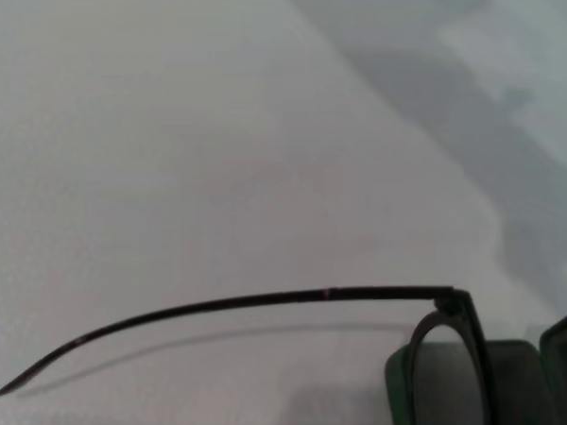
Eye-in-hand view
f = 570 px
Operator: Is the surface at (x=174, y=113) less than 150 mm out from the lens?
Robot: no
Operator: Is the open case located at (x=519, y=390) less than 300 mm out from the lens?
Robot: yes
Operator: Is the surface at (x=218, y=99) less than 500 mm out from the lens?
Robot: yes
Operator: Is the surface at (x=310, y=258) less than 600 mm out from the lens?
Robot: yes
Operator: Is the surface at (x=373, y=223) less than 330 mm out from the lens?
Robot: yes
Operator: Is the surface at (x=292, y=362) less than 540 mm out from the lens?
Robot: yes
